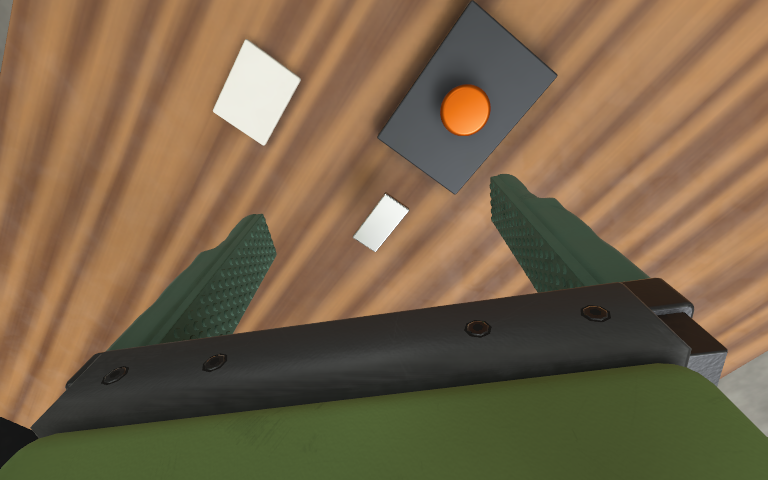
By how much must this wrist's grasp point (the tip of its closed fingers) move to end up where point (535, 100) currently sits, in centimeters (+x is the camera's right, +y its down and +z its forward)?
(14.1, -11.5, 15.3)

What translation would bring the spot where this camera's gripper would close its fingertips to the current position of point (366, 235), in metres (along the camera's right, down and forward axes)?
(-0.015, 0.007, 0.191)

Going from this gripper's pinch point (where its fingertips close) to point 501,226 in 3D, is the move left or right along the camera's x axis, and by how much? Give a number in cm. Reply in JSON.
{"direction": "right", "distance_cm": 5.5}

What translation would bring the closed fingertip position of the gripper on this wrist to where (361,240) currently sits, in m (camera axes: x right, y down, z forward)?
(-0.020, 0.012, 0.194)

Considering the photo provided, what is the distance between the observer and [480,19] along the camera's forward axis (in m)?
0.313

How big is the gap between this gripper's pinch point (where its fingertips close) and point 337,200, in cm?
24.0

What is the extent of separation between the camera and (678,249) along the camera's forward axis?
41.4 cm

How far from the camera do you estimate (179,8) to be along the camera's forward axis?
0.343m

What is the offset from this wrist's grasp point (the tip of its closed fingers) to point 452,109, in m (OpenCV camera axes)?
(0.063, -0.103, 0.141)

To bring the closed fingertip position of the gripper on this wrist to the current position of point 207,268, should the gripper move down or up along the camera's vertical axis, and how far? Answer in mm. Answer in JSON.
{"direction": "down", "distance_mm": 22}

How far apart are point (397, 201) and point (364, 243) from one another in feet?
0.186

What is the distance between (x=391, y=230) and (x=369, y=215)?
0.088 ft

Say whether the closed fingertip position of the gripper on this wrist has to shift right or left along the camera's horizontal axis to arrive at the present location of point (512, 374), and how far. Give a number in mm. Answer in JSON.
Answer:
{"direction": "right", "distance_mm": 23}

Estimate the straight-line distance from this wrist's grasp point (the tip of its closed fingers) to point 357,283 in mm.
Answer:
290

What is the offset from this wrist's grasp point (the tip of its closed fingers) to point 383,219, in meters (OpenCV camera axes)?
(0.002, -0.009, 0.182)

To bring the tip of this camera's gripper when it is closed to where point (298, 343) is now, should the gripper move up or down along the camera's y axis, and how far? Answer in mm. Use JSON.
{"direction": "down", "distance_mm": 31}

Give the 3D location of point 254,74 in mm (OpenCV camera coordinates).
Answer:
(-125, -159, 359)

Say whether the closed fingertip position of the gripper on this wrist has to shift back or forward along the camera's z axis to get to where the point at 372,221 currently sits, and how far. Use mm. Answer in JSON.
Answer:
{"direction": "forward", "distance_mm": 184}

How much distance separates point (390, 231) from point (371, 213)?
1.05 inches

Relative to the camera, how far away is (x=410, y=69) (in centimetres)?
35.2
